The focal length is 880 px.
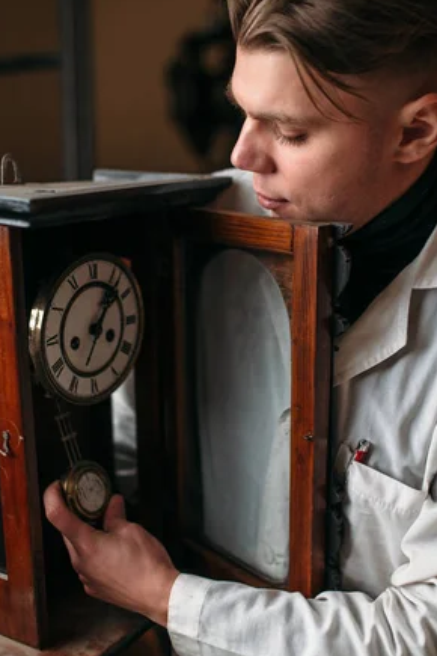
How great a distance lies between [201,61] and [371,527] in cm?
262

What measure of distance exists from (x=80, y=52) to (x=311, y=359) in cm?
136

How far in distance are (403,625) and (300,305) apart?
0.34m

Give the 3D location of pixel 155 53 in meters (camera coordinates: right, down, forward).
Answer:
(-0.25, -1.09, 3.47)

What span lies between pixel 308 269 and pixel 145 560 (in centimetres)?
38

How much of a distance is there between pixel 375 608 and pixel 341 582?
0.11 m

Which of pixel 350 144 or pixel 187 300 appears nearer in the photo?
pixel 350 144

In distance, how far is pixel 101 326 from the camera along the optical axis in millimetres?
1000

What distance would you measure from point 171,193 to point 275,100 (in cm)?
19

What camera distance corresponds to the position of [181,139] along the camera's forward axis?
11.5ft

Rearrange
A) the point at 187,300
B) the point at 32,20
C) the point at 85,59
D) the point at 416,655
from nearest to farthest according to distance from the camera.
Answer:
the point at 416,655 < the point at 187,300 < the point at 85,59 < the point at 32,20

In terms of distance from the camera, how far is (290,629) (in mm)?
907

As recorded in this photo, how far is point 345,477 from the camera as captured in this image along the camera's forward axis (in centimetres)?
99

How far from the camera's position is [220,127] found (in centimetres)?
325

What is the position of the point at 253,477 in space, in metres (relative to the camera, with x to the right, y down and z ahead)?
(0.05, 0.19, 1.12)

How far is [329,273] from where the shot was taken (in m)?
0.91

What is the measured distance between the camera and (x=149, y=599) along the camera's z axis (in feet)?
3.18

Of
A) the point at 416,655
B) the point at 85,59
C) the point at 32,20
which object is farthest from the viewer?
the point at 32,20

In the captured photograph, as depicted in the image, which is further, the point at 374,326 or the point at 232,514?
the point at 232,514

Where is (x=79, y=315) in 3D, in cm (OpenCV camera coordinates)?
(-15, -1, 97)

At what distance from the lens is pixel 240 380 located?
1103 mm

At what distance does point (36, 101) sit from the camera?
3.42 meters

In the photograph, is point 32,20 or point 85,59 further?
point 32,20
